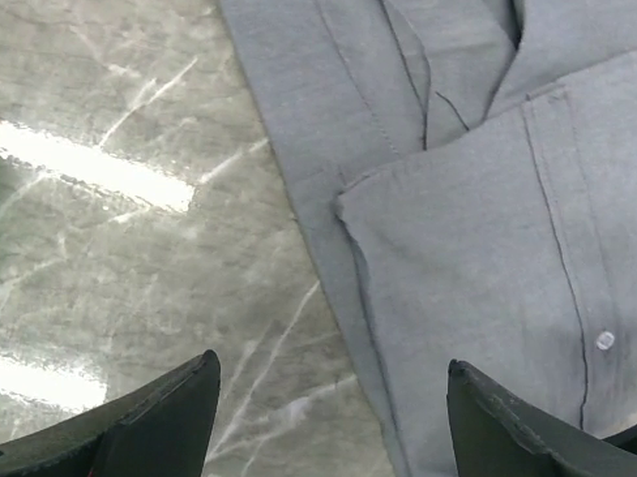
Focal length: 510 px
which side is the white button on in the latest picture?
Right

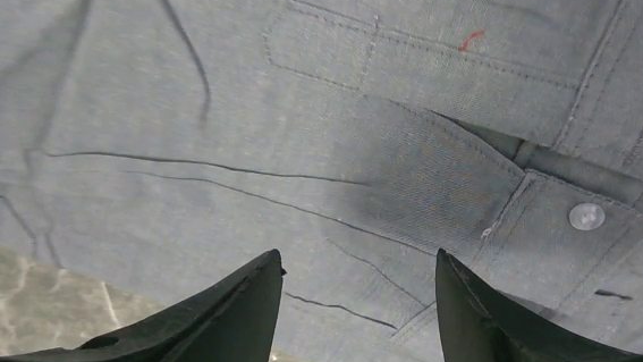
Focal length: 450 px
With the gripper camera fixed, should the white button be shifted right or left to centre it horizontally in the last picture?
Left

